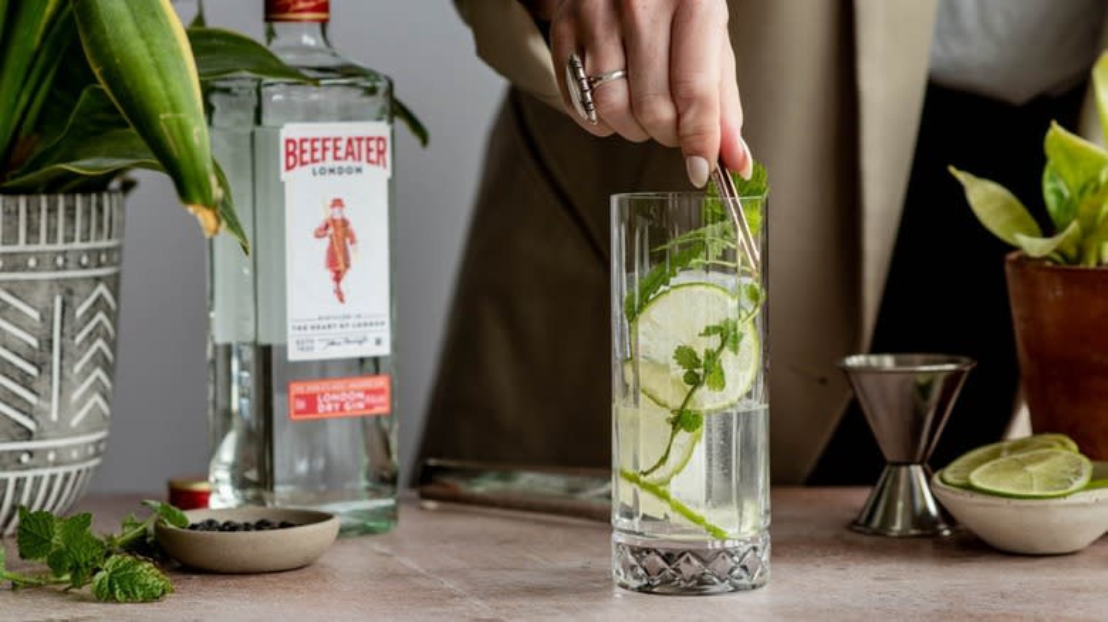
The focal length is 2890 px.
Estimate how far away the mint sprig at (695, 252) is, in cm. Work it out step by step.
Endpoints: (738, 177), (738, 315)
Physical span: about 5.5 cm
Apparent span = 315 - 177 = 138 px
Distance = focal length * physical span / apparent span = 2890 * 5.5 / 138 = 115.2 cm
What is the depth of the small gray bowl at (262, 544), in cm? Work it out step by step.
Endpoints: (155, 537), (337, 537)
Physical span: about 7.6 cm
Apparent span = 337 - 155 = 182 px
Distance = focal length * physical span / apparent span = 2890 * 7.6 / 182 = 120.7 cm
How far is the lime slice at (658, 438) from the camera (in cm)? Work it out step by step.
Endpoints: (618, 439), (703, 438)
Physical span: about 3.4 cm
Apparent span = sqrt((703 - 618)^2 + (439 - 438)^2) = 85 px
Distance = focal length * physical span / apparent span = 2890 * 3.4 / 85 = 115.6 cm
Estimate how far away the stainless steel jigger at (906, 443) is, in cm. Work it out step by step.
Endpoints: (907, 353), (907, 536)
Physical span: about 8.1 cm
Apparent span = 536 - 353 = 183 px
Distance = focal length * physical span / apparent span = 2890 * 8.1 / 183 = 127.9 cm
